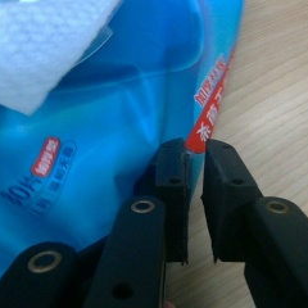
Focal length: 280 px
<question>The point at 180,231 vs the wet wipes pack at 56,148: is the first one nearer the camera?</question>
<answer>yes</answer>
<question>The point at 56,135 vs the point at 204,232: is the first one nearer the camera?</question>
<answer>no</answer>
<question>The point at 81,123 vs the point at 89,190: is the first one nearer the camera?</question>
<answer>no</answer>
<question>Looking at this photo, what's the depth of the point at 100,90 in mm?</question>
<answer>approximately 149 millimeters</answer>
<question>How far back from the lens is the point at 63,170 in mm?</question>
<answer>approximately 135 millimeters</answer>
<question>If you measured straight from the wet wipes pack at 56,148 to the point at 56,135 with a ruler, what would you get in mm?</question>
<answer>approximately 8 millimeters</answer>
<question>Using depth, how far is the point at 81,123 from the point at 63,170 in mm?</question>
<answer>approximately 26 millimeters</answer>
